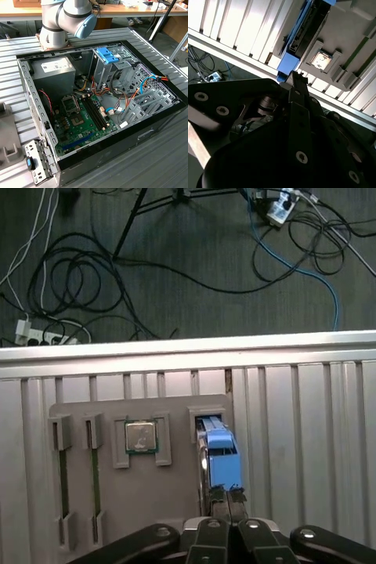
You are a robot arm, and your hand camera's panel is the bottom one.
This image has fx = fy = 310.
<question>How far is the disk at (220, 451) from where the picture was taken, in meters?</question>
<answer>0.207</answer>
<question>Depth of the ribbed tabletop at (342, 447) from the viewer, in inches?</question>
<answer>14.2</answer>
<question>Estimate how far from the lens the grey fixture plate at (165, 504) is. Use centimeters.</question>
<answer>35.4</answer>
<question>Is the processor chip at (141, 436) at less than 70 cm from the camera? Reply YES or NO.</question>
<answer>YES</answer>
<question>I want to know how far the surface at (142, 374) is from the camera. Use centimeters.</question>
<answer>36.5</answer>
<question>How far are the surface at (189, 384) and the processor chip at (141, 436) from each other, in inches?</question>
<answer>3.2</answer>
